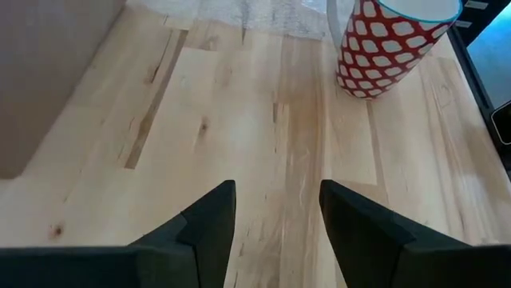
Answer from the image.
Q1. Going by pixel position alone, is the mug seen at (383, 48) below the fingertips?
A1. no

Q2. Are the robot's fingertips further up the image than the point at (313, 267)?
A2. yes

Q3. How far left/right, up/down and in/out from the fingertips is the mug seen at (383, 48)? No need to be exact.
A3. right: 101 mm, up: 59 mm, forward: 147 mm

